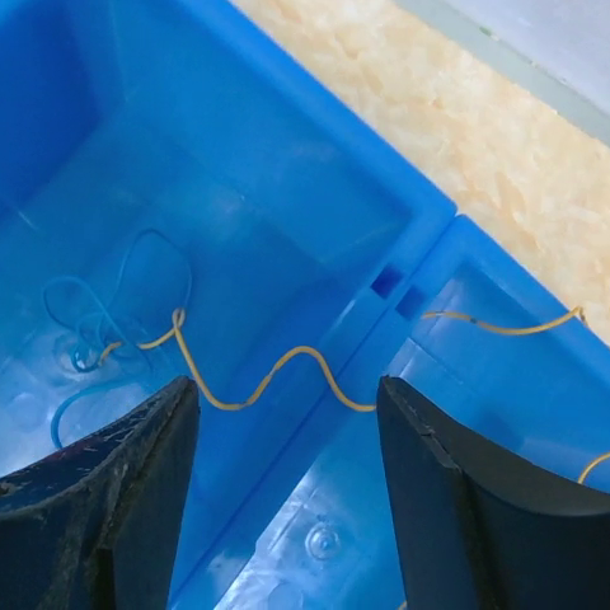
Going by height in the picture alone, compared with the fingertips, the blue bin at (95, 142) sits higher.
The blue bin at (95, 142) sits 263 mm from the camera.
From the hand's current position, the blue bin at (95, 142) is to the left.
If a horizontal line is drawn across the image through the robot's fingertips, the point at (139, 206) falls above it.
